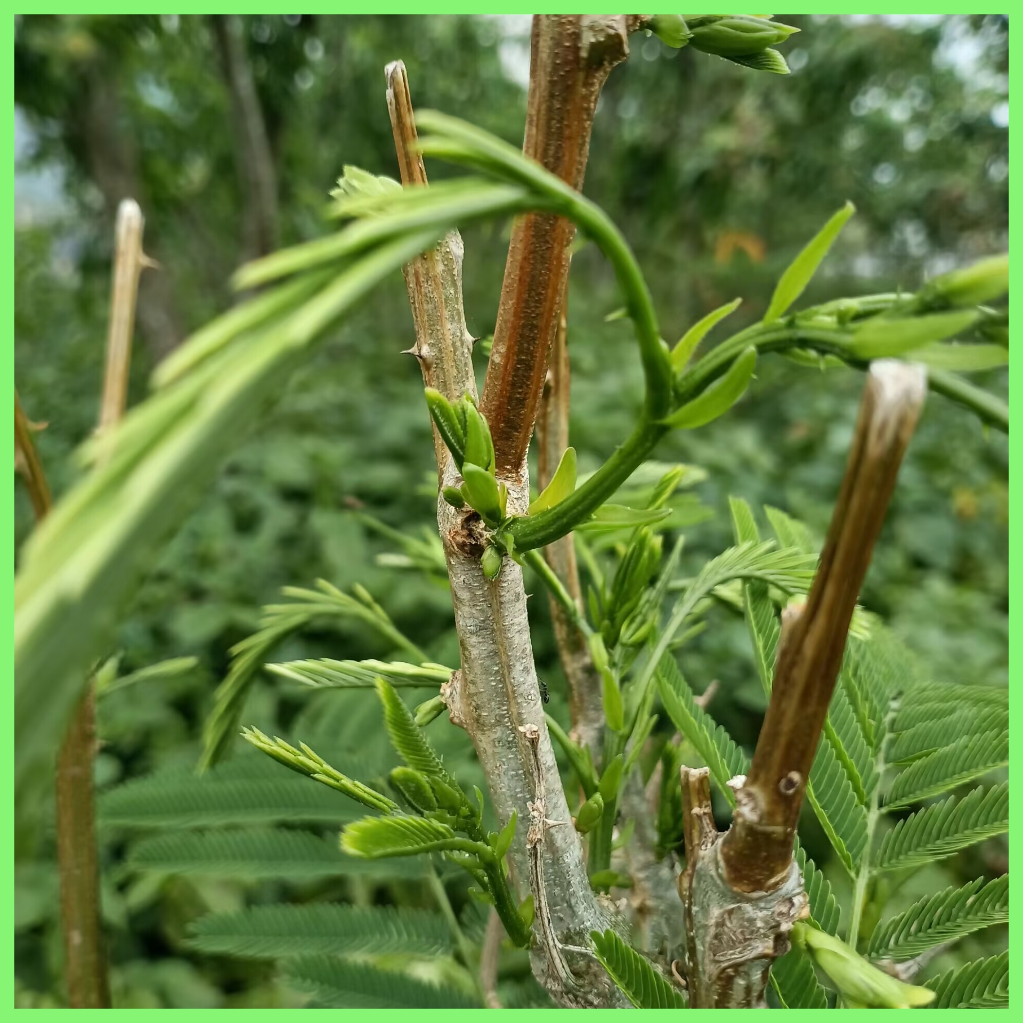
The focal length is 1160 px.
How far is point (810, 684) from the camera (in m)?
0.207
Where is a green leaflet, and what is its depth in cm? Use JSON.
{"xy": [257, 855], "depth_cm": 35.4}
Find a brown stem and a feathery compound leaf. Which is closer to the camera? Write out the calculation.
Brown stem: pixel (501, 649), depth ≈ 25.4 cm
Feathery compound leaf: pixel (153, 500), depth ≈ 15.5 cm
Compare the depths: 15.5 < 25.4
Answer: feathery compound leaf
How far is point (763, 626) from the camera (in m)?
0.288
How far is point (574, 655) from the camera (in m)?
0.306
